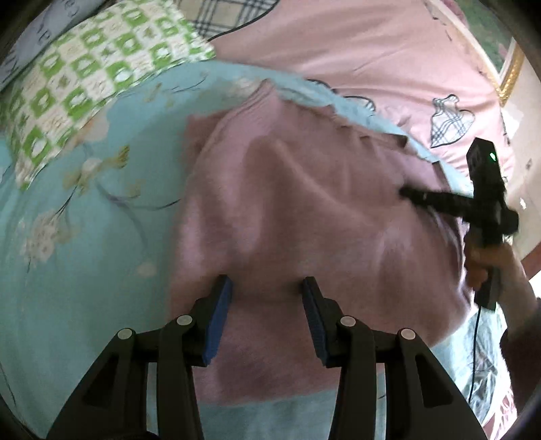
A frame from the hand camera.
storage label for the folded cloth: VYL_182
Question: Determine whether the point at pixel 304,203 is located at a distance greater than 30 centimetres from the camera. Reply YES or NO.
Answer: NO

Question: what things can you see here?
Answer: a crumpled mauve-pink cloth, a teal floral sheet, a green and white patterned fabric, a pale pink fabric, black gripper fingers and a hand holding another black gripper.

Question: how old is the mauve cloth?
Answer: can't tell from the photo

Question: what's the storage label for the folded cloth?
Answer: the label for the folded cloth is VYL_182.

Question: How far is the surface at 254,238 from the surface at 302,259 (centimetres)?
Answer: 3.4 centimetres

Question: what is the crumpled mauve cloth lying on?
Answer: a teal floral sheet

